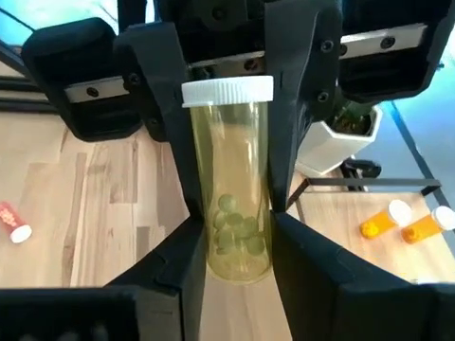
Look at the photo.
Is the statement 'the cap @ (400,209) is to the left of the gripper, as the camera sees it' false or true? False.
Suppose the photo fades out column by column, beginning on the right. Is the yellow medicine bottle @ (440,222) gone before the middle of the picture? Yes.
Would the pale green medicine bottle @ (226,100) have to shift right in the image to move horizontally toward the cap @ (400,209)? Yes.
Sweeping across the image from its right edge, which of the yellow medicine bottle @ (440,222) or the pale green medicine bottle @ (226,100) would the gripper draw level with first? The yellow medicine bottle.
Someone says the pale green medicine bottle @ (226,100) is nearer to the camera than the cap @ (400,209). Are they right? Yes.
